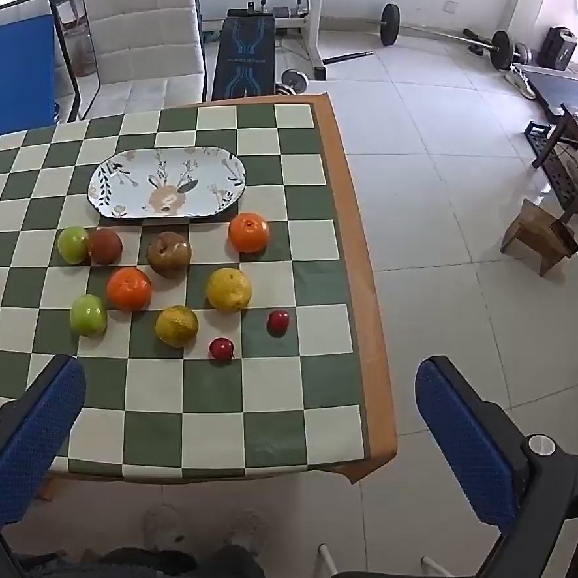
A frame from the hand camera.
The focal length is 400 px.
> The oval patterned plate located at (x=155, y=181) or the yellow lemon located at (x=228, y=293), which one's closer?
yellow lemon
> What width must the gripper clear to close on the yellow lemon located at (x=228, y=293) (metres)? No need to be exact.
0.06
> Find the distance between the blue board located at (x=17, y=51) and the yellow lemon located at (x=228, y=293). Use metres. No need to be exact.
1.17
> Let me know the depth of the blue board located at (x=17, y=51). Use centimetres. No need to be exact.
108
